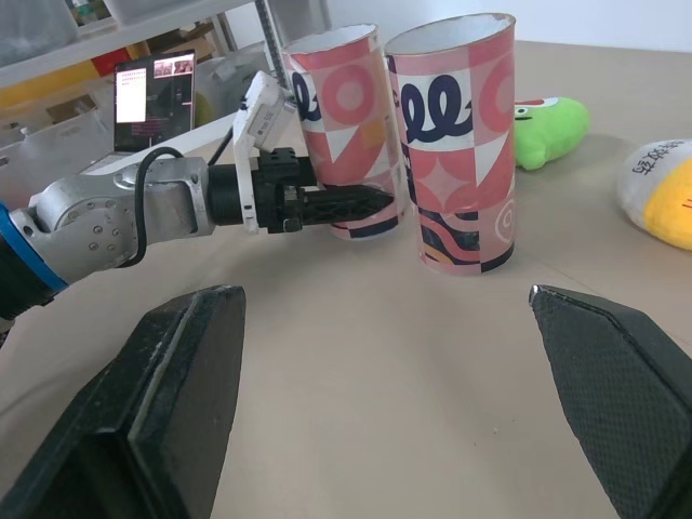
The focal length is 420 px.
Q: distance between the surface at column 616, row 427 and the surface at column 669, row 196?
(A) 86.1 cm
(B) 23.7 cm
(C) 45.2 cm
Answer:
(B) 23.7 cm
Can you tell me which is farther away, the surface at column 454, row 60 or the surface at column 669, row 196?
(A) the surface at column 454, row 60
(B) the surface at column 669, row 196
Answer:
(B) the surface at column 669, row 196
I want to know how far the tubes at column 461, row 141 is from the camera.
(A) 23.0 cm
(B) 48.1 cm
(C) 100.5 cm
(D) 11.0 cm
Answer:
(A) 23.0 cm
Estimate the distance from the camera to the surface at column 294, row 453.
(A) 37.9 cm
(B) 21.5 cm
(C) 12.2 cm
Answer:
(B) 21.5 cm
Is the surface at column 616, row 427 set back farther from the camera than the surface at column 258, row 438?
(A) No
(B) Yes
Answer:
(A) No
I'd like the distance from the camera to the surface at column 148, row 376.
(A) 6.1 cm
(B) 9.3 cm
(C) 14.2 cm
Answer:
(A) 6.1 cm
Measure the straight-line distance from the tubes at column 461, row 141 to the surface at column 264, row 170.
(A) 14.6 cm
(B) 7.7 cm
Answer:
(A) 14.6 cm
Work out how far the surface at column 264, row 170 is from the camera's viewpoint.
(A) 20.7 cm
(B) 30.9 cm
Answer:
(B) 30.9 cm
